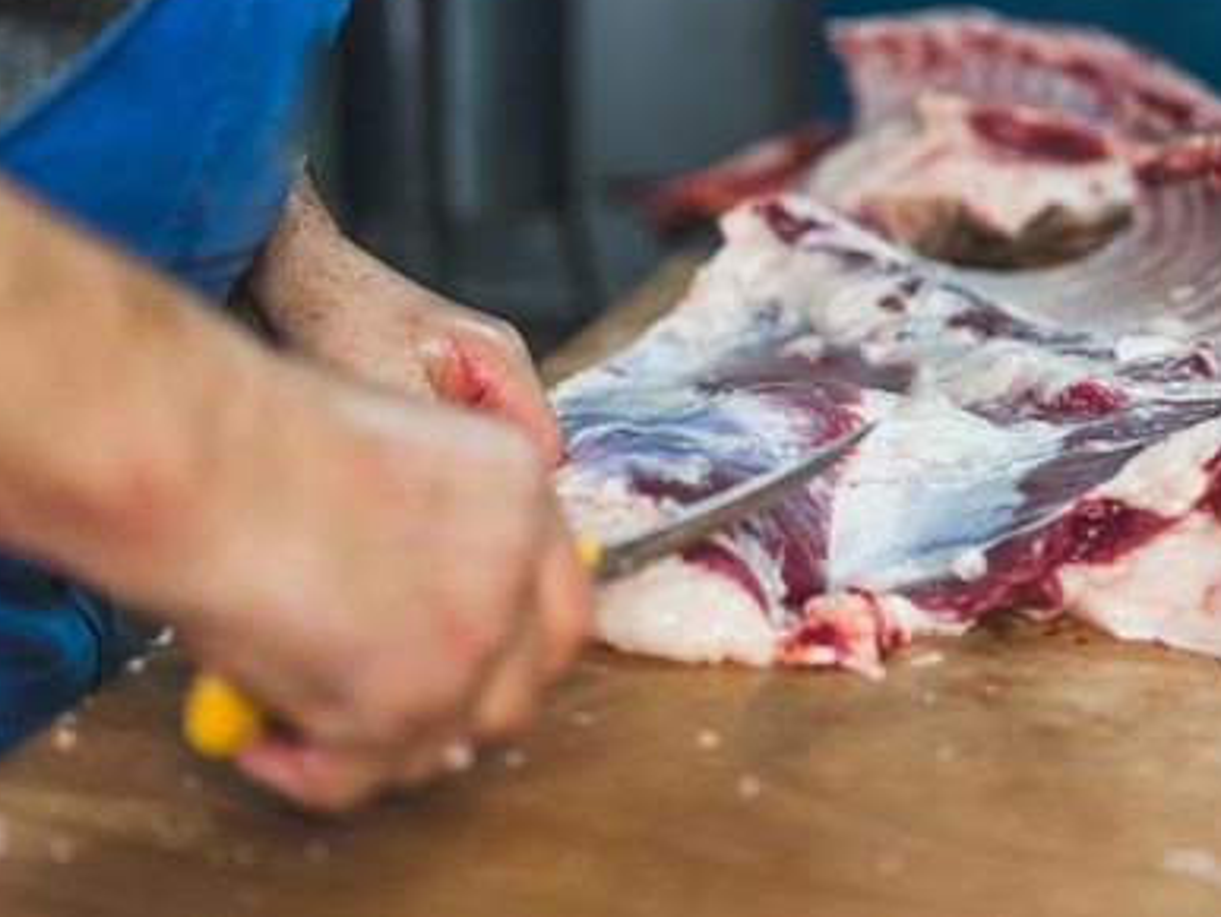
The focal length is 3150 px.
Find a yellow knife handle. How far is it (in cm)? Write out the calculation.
Pixel: (245, 716)
Opposite edges: (185, 732), (599, 548)
Size in pixels = √((599 - 185)² + (732 - 548)²) = 453 px
Actual size ≈ 14.1 cm
Depth = focal length × actual size / size in pixels = 3150 × 14.1 / 453 = 98.0 cm
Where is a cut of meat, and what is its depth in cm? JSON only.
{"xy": [1115, 431], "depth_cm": 136.2}
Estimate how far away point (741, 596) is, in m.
1.239
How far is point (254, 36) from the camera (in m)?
1.116
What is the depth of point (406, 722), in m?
0.957
